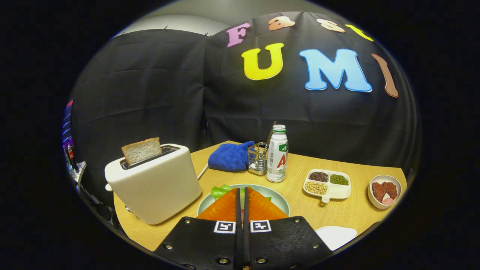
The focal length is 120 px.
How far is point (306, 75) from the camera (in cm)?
48.1
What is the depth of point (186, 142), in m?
0.997
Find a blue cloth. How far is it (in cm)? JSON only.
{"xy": [231, 156], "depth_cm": 47.1}
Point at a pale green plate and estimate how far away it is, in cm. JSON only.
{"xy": [280, 201], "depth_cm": 24.9}
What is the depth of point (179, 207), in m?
0.224
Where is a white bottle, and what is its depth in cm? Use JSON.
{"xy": [278, 154], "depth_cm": 34.1}
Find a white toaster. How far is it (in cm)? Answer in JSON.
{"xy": [158, 184], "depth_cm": 18.3}
